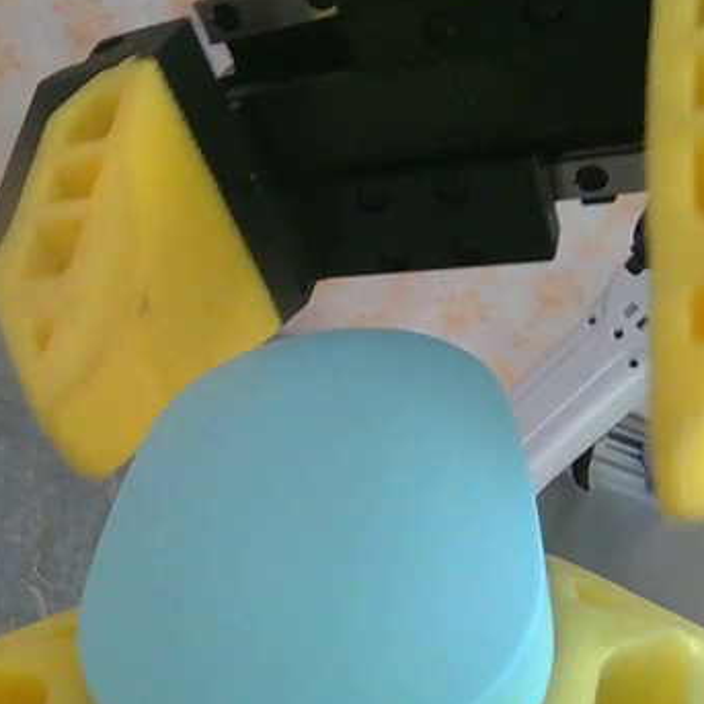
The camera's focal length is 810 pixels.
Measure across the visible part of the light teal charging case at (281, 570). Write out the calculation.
True size ≈ 3.8 cm
Opposite edges: (93, 570), (544, 570)
Size in pixels = 544 - 93 = 451 px
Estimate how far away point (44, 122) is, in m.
0.13
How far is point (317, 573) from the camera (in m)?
0.07
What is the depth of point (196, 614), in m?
0.06
